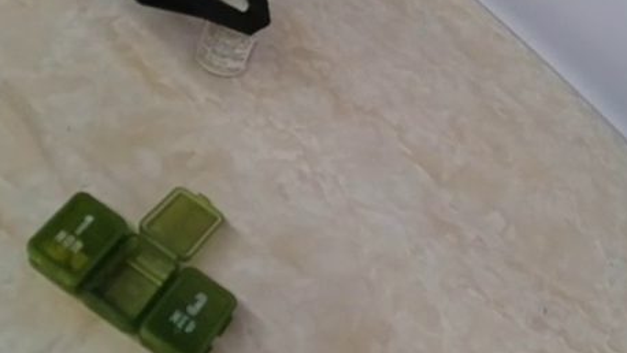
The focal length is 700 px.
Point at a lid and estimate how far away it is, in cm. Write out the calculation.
Location: (184, 219)
Edges: (161, 203), (203, 244)
Span in pixels = √((203 − 161)² + (244 − 203)²) = 59 px
True span ≈ 2.8 cm
Distance from the camera = focal length × true span / span in pixels = 700 × 2.8 / 59 = 33.2 cm
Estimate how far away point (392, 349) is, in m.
0.356
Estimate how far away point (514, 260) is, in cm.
43.0
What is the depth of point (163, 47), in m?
0.404
